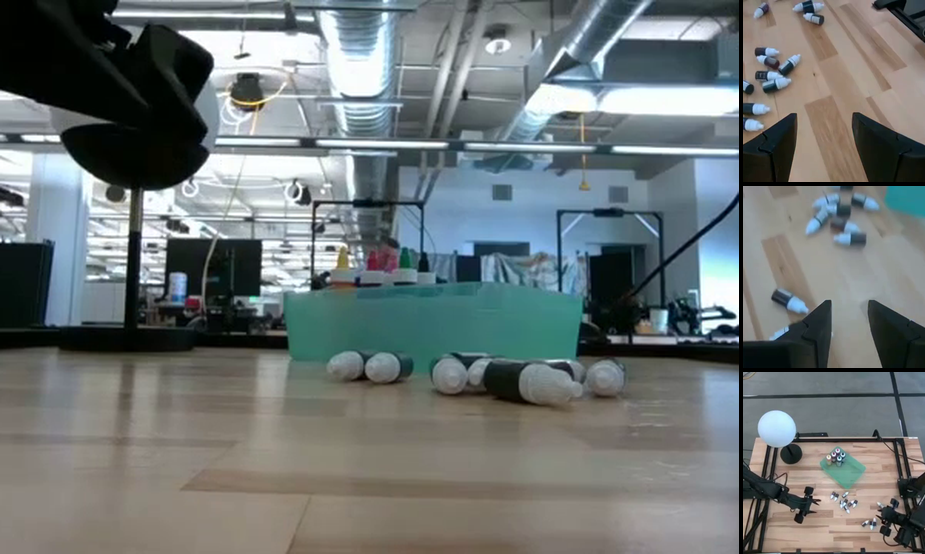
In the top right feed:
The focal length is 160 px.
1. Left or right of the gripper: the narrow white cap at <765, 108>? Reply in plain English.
With respect to the fingers, the narrow white cap at <765, 108> is located on the left.
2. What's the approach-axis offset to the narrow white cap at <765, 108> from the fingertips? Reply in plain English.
The along-axis distance from the fingertips to the narrow white cap at <765, 108> works out to 13.0 centimeters.
